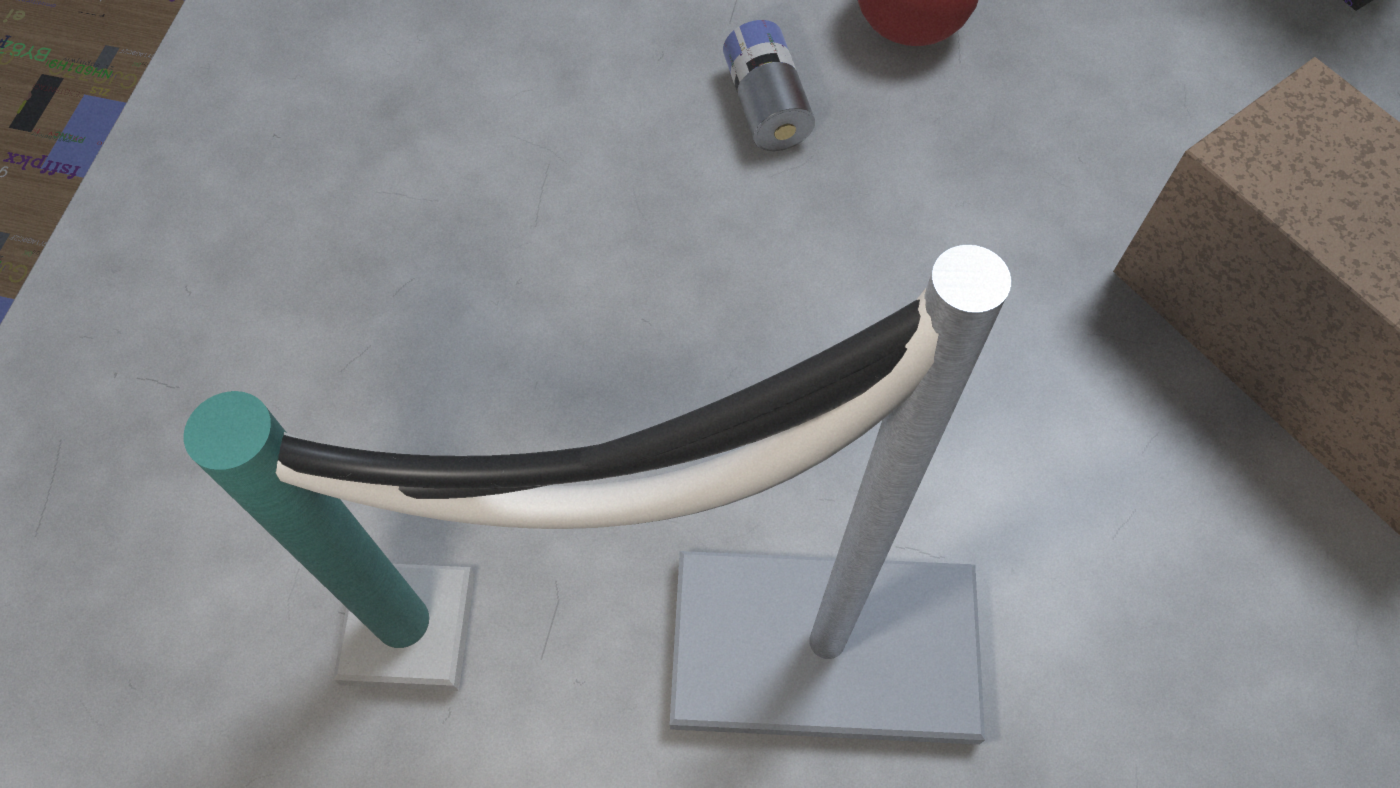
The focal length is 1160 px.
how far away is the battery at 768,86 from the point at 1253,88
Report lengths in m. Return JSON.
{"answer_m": 0.268}
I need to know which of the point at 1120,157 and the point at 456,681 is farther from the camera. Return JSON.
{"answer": "point at 1120,157"}
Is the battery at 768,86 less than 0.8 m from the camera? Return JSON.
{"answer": true}
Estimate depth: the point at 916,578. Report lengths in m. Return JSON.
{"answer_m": 0.493}
